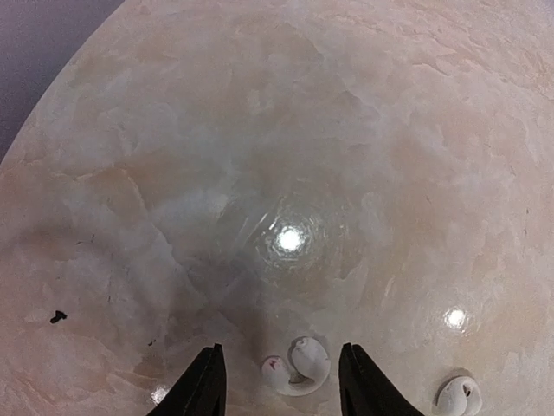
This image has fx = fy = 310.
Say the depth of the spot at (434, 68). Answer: Somewhere near 16cm.
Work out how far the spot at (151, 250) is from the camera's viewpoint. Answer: Roughly 13cm.
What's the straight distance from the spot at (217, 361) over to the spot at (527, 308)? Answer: roughly 17cm
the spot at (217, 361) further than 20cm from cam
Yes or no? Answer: No
